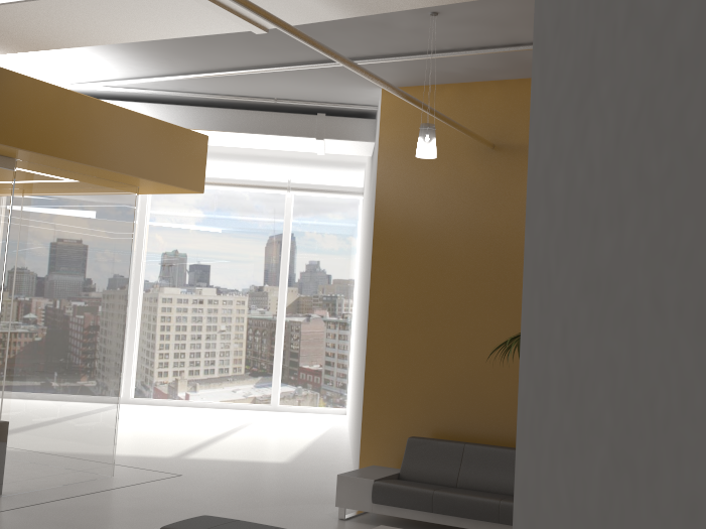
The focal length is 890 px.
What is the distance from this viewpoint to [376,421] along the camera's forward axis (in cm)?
968

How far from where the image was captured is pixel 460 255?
9353 millimetres

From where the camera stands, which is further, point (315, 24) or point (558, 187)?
point (315, 24)

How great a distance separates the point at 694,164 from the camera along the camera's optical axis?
0.93 meters

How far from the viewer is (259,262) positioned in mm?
17904

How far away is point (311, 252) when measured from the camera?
58.9 ft

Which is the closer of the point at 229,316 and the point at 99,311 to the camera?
the point at 99,311

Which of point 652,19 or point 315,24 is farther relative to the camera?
point 315,24

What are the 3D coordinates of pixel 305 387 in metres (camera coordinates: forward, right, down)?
(17.80, -0.92, 2.41)

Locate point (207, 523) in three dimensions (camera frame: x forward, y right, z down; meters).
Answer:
(6.47, -1.02, 1.83)

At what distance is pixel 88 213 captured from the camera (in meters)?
9.80

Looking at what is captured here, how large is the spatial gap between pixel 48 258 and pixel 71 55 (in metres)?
2.16

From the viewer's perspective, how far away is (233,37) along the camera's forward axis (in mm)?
8484

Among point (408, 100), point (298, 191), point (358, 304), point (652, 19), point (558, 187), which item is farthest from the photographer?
point (298, 191)

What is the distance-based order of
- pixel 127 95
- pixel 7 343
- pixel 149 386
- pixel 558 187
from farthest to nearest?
1. pixel 149 386
2. pixel 127 95
3. pixel 7 343
4. pixel 558 187

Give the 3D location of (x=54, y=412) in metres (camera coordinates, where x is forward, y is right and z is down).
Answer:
(9.51, -3.08, 1.53)

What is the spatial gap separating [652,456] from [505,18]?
6.85 metres

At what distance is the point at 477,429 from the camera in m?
9.12

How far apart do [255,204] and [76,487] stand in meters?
9.14

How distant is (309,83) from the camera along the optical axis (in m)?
9.97

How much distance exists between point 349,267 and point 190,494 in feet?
29.2

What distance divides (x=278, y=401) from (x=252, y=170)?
15.1 ft

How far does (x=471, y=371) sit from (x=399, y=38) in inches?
135
